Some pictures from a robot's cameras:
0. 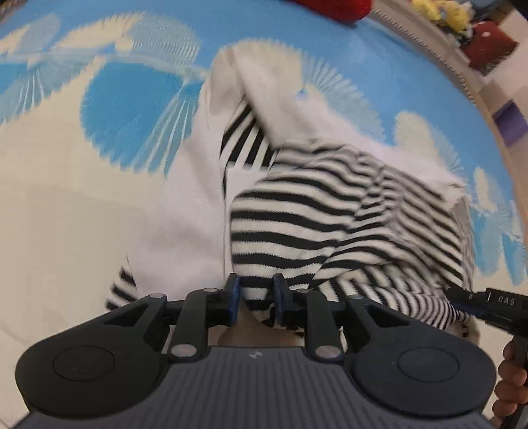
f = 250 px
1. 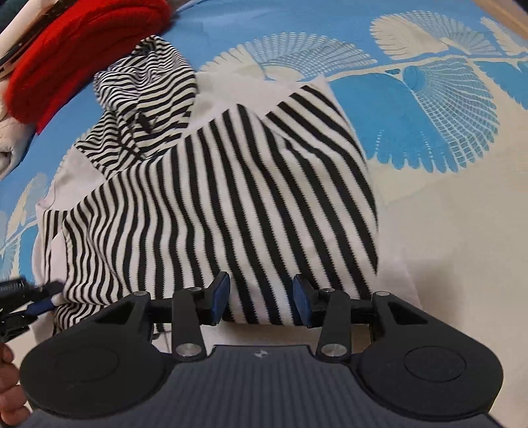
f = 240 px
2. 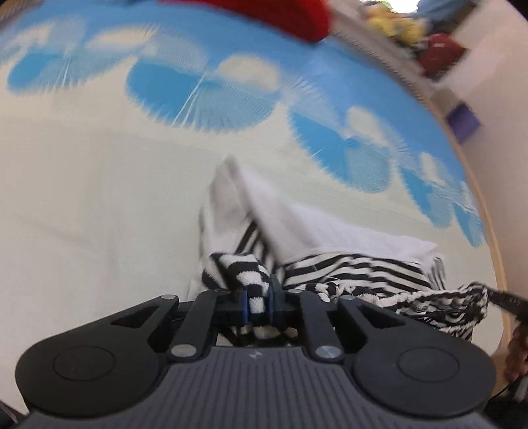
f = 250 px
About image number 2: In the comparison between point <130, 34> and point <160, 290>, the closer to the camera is point <160, 290>.
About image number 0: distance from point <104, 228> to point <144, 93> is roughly 0.154 metres
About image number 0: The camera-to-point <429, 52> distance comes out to 0.749 metres.
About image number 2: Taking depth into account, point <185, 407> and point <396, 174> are 0.554 metres apart.
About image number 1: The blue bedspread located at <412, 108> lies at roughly 0.205 metres from the camera.
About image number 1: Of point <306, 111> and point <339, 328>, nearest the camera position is point <339, 328>.
